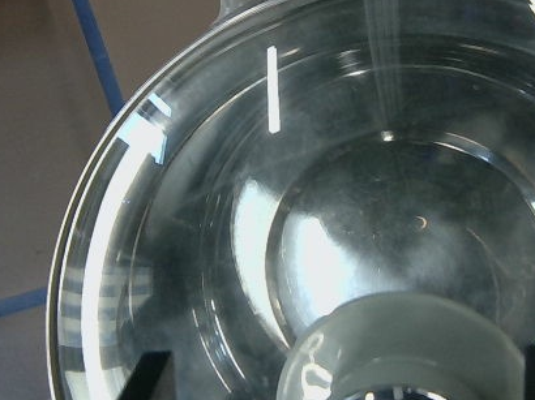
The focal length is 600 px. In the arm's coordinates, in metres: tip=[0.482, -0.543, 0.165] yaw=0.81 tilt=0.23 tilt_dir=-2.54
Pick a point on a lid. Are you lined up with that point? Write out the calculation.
Lid: pixel (473, 140)
Going straight down, the gripper lands at: (346, 363)
Offset right in the picture ≈ 0.039 m
Offset up in the picture ≈ 0.054 m
Picture right, in the arm's axes = (cos(yaw), sin(yaw)) = (cos(0.81), sin(0.81)) = (0.689, 0.724)
Picture up, in the arm's axes = (-sin(yaw), cos(yaw)) = (-0.724, 0.689)
Move = offset right * picture right + offset up * picture up = 0.039 * (0.689, 0.724) + 0.054 * (-0.724, 0.689) = (-0.012, 0.065) m
Goal = tip + move = (0.482, -0.543) + (-0.012, 0.065) = (0.470, -0.478) m
Distance to move = sqrt((-0.012)^2 + 0.065^2) = 0.066 m
Lined up (within 0.02 m)? 0.066 >= 0.02, so no
